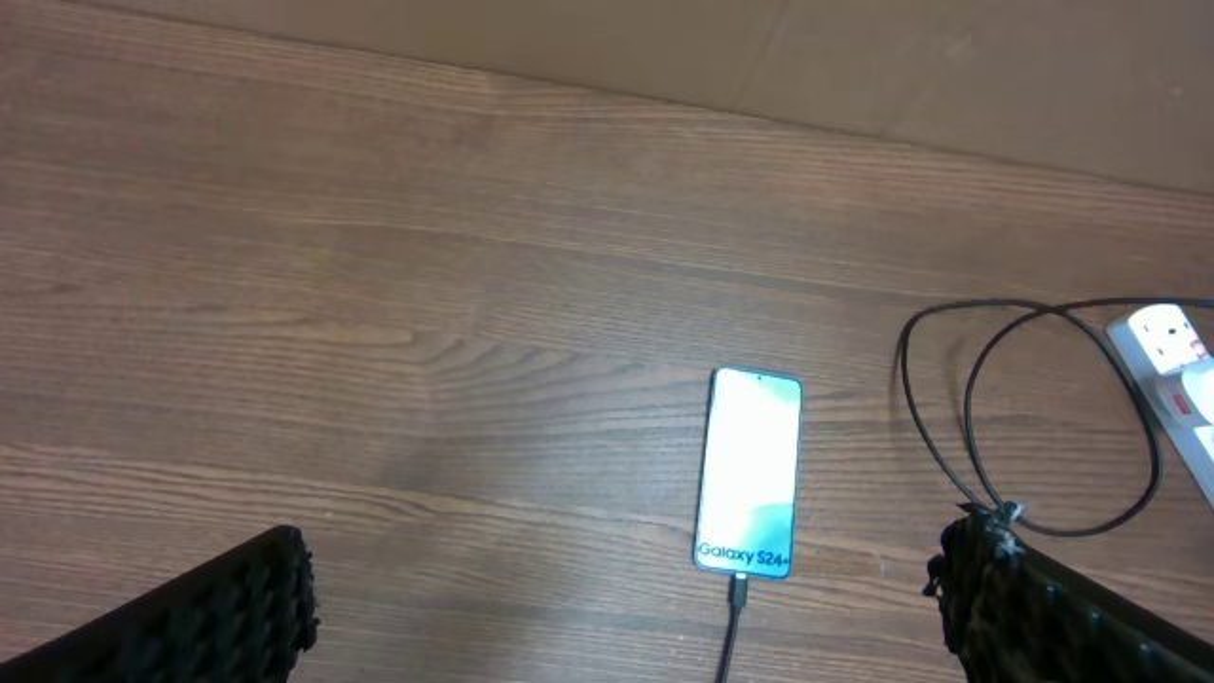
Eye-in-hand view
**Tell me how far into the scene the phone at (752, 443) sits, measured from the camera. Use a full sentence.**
Looking through the camera, the phone at (752, 443) is about 0.492 m away.

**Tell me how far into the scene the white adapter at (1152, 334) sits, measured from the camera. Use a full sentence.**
Looking through the camera, the white adapter at (1152, 334) is about 0.533 m away.

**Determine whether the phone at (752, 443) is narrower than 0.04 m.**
no

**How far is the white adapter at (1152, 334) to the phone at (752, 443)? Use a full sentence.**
distance from the white adapter at (1152, 334) to the phone at (752, 443) is roughly 0.373 m

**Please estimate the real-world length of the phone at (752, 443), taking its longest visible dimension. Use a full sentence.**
The true length of the phone at (752, 443), not its pixel size, is 0.157 m.

